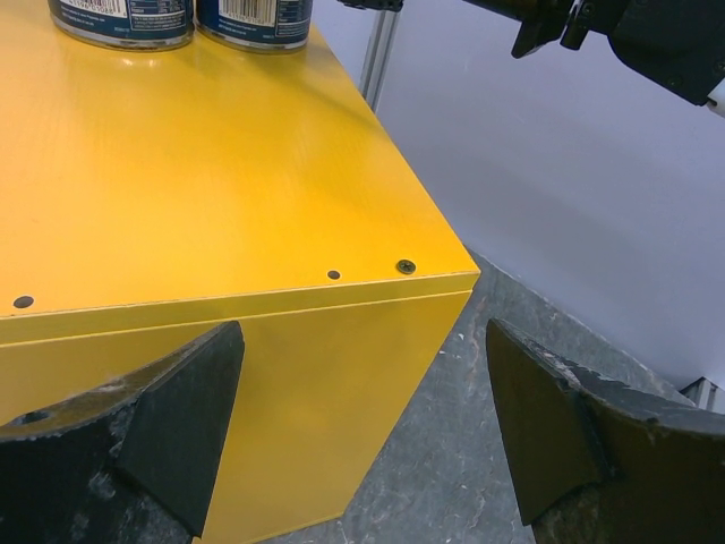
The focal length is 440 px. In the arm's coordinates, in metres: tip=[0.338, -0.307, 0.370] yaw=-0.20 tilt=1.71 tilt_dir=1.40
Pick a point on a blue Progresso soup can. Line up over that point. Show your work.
Blue Progresso soup can: pixel (154, 25)
Spot straight below the gripper: (357, 342)
Gap right in the picture ≈ -0.133 m
Gap up in the picture ≈ 0.202 m
Picture right, in the arm's axes = (cos(yaw), sin(yaw)) = (cos(-0.20), sin(-0.20)) = (0.980, -0.199)
Picture up, in the arm's axes = (-sin(yaw), cos(yaw)) = (0.199, 0.980)
Move = gap right * picture right + gap up * picture up = -0.133 * (0.980, -0.199) + 0.202 * (0.199, 0.980) = (-0.090, 0.224) m
Target = tip + move = (0.338, -0.307) + (-0.090, 0.224) = (0.248, -0.083) m
Distance to move = sqrt((-0.090)^2 + 0.224^2) = 0.241 m
Lined up before the move (within 0.02 m)? 0.241 >= 0.02, so no
